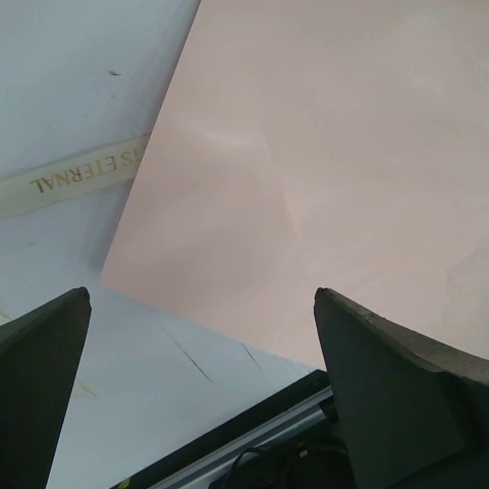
Compute the depth of the cream gold-lettered ribbon in camera coordinates.
Options: 0.17 metres | 0.08 metres | 0.26 metres | 0.12 metres
Answer: 0.26 metres
Compute the depth of the paper @ <339, 145> in camera coordinates.
Options: 0.25 metres | 0.52 metres
Answer: 0.25 metres
The cream gold-lettered ribbon, left of the hand or right of it?
Options: right | left
Answer: left
Q: lateral offset of the paper @ <339, 145> from the end effector's fingertips.
Options: right by 0.09 metres | left by 0.09 metres
Answer: right by 0.09 metres
